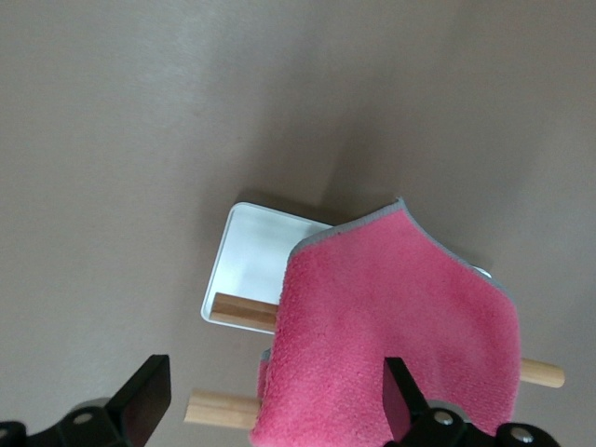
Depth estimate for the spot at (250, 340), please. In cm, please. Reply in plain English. From the viewpoint of this photo, the spot at (250, 340) is 31.9 cm away.
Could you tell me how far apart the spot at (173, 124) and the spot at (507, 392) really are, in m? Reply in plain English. A straight line from the spot at (173, 124) to the spot at (507, 392) would be 0.268 m long.
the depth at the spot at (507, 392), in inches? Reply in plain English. The spot at (507, 392) sits 8.2 in from the camera.
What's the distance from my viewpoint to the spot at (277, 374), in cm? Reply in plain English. The spot at (277, 374) lies at roughly 17.5 cm from the camera.
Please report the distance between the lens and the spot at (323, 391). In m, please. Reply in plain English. From the viewpoint of this photo, the spot at (323, 391) is 0.180 m away.
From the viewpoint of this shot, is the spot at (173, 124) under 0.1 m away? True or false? false
